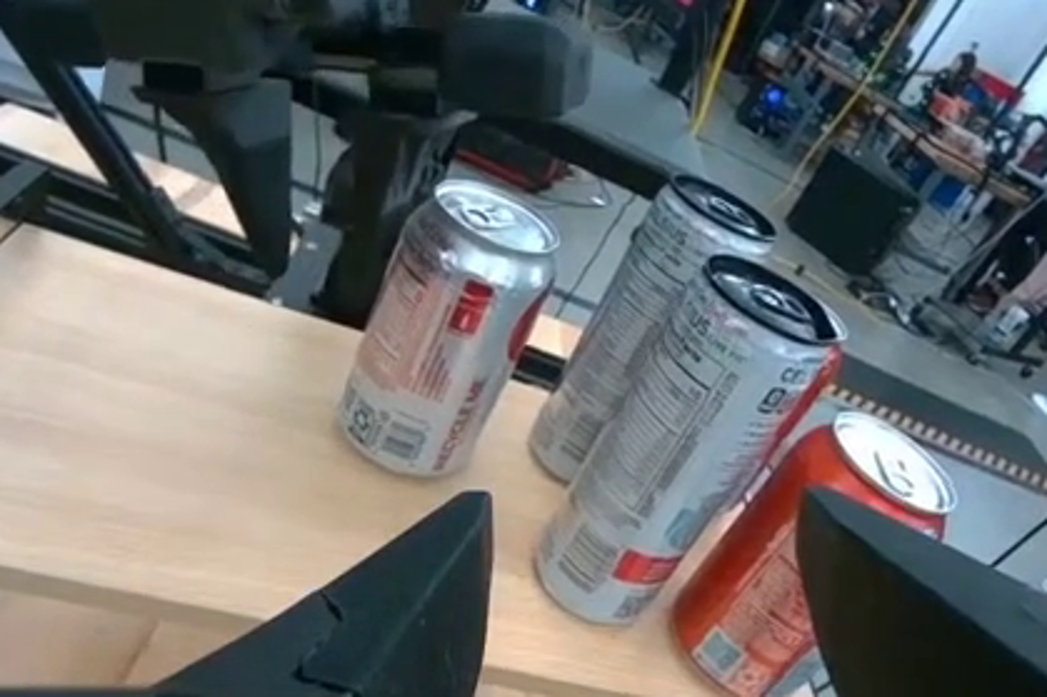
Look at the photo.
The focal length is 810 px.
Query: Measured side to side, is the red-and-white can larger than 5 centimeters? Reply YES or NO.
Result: YES
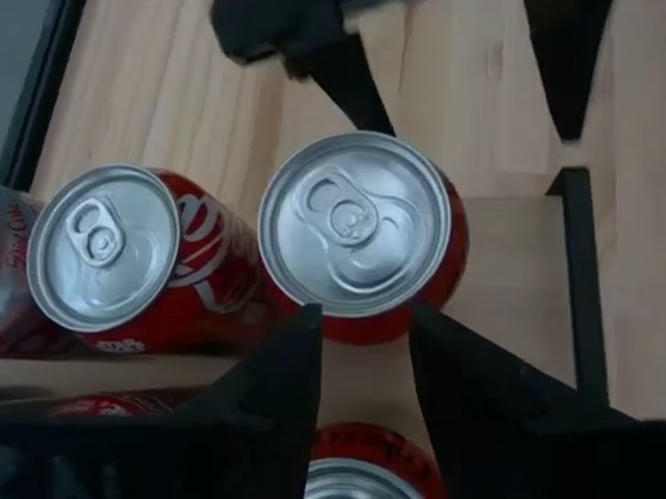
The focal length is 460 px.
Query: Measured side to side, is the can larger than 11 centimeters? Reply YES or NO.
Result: NO
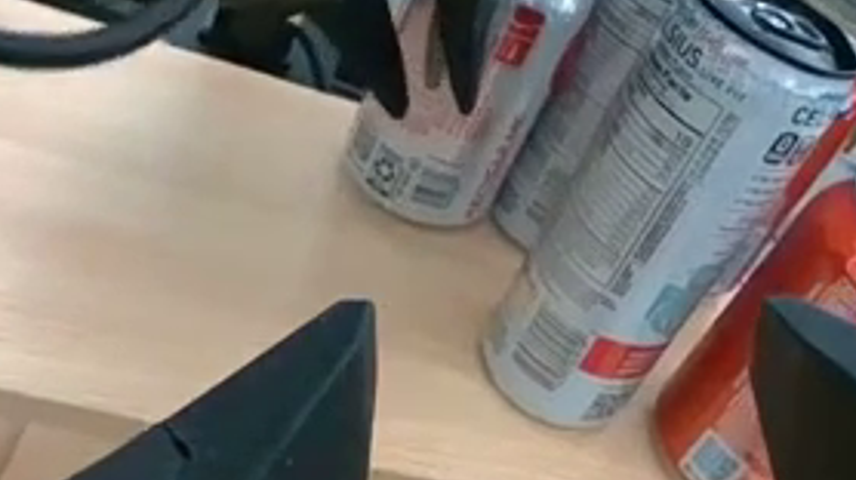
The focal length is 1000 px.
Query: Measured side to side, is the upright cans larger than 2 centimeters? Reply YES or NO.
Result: YES
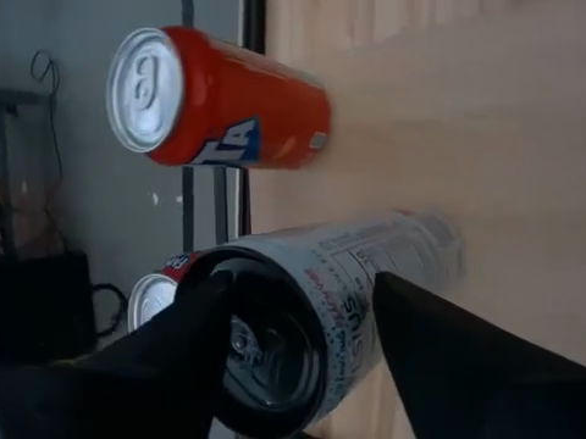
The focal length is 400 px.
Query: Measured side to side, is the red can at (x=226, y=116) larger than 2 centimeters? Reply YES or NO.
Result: YES
